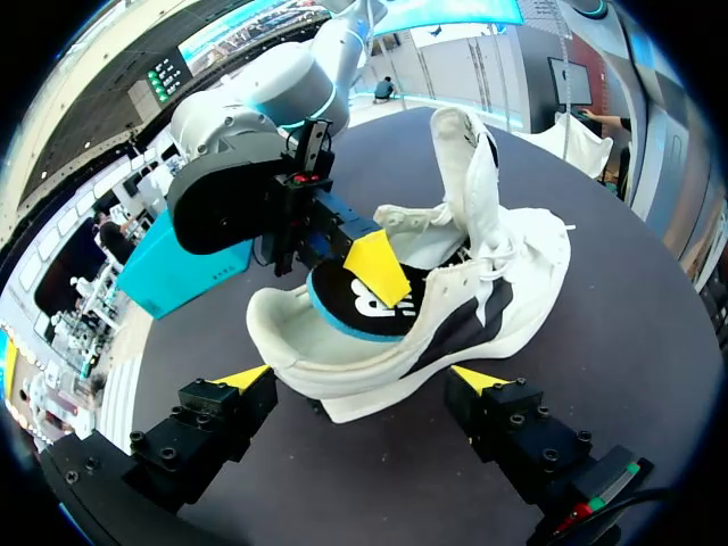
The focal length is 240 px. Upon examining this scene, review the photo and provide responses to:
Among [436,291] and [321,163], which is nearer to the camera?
[436,291]

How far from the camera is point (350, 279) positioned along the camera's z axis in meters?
0.14

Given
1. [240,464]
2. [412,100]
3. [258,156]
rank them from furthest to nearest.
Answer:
[412,100]
[240,464]
[258,156]

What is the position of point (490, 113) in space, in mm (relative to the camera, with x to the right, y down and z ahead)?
(1997, -2563, 2680)

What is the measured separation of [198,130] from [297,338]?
21.2 centimetres

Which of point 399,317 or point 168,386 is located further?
point 168,386

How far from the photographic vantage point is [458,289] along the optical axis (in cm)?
12.0

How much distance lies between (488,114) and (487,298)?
13.287 feet

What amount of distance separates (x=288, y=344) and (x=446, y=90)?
4866 millimetres

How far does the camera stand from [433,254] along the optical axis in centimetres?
17.5

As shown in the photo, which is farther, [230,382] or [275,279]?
[275,279]

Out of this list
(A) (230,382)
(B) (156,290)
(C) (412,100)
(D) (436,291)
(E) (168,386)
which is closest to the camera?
(A) (230,382)

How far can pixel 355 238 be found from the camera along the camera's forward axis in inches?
4.90

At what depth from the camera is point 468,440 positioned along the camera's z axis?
13.9 cm

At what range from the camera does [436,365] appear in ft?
0.55

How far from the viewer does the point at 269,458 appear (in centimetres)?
17.0

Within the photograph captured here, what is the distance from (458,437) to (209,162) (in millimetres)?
258

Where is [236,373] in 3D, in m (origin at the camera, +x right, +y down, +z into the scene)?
(-0.152, 0.115, 0.247)

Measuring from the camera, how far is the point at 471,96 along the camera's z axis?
109.28 inches

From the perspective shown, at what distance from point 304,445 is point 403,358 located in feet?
0.45

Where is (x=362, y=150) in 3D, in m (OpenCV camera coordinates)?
(0.001, -0.333, 0.566)

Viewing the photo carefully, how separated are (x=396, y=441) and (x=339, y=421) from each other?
5.1 centimetres

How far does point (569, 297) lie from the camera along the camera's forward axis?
175 millimetres
